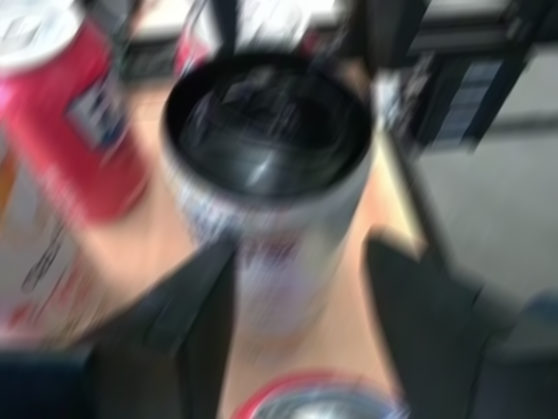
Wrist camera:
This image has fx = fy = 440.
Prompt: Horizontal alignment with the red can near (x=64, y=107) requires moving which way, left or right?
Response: Left.

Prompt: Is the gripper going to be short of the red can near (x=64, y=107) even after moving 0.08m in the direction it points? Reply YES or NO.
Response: YES.

